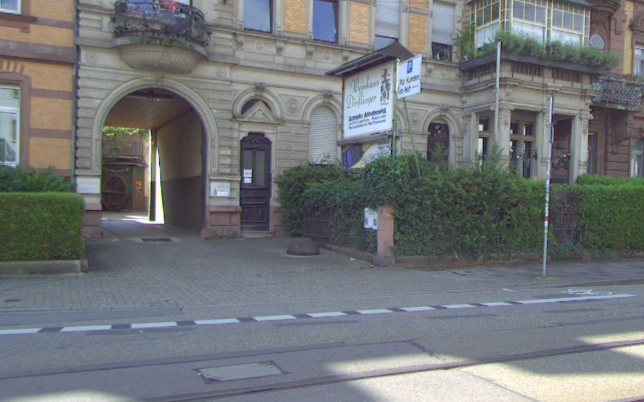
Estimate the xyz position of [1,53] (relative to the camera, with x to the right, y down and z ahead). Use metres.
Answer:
(-7.86, -3.48, 15.26)

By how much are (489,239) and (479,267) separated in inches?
64.8

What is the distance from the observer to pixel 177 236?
16.5 metres

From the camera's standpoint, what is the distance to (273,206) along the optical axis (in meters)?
18.0

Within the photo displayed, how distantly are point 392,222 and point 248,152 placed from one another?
6692 mm

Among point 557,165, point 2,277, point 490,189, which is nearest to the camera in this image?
point 2,277

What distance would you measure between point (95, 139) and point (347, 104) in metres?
6.75

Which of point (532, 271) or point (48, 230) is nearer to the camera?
point (48, 230)

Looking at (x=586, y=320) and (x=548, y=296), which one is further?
(x=548, y=296)

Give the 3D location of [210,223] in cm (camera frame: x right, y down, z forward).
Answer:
(-314, 63, 1719)

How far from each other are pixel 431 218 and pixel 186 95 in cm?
797

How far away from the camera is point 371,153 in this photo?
43.2 feet

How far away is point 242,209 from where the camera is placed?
18080 mm

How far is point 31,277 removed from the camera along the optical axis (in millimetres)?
9868

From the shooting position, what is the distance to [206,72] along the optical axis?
56.1ft

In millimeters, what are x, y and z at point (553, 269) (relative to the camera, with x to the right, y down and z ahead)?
(4930, 1408, 12478)

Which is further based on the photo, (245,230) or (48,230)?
(245,230)

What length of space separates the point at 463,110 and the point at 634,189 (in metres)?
6.47

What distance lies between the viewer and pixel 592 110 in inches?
899

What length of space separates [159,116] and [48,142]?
9.68m

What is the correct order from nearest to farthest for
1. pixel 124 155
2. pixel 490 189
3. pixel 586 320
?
pixel 586 320
pixel 490 189
pixel 124 155

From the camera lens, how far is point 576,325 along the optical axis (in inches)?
275

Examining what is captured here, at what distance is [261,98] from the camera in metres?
18.3
